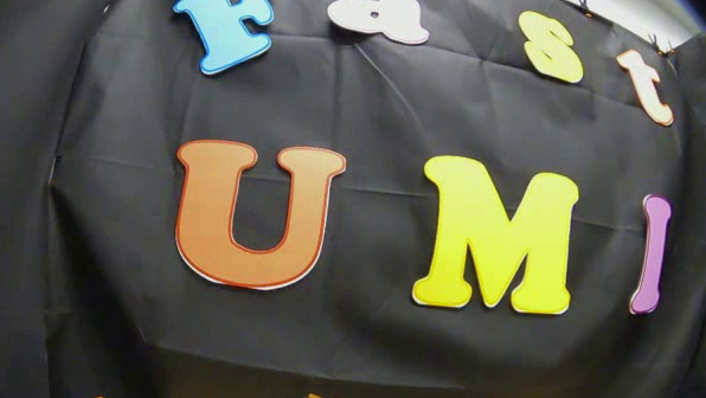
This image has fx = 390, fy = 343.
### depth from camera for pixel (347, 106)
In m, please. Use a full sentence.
Measured from the camera, pixel (347, 106) is 0.706 meters away.

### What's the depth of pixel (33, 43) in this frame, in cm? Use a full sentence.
Pixel (33, 43) sits 56.9 centimeters from the camera.

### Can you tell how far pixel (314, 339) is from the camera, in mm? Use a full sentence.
In camera coordinates, pixel (314, 339) has a depth of 583 millimeters.

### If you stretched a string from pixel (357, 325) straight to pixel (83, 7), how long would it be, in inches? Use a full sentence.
Going straight from pixel (357, 325) to pixel (83, 7) covers 41.9 inches.

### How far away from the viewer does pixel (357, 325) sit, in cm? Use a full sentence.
The depth of pixel (357, 325) is 59.8 centimeters.

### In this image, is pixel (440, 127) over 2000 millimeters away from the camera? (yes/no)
No

